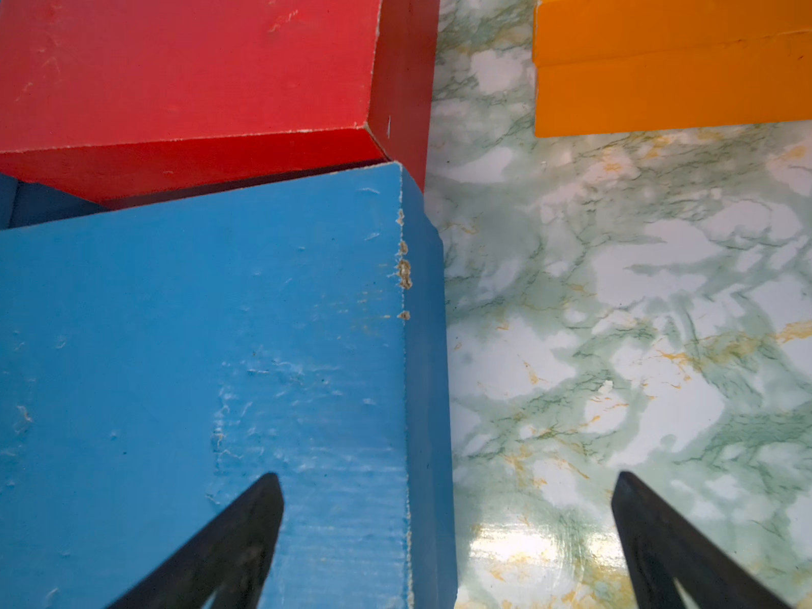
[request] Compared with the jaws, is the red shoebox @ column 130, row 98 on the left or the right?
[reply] left
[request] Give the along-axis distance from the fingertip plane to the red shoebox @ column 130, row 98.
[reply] 7.4 in
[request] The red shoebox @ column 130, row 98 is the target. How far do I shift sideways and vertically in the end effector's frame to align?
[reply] left by 8.0 in, then up by 3.9 in
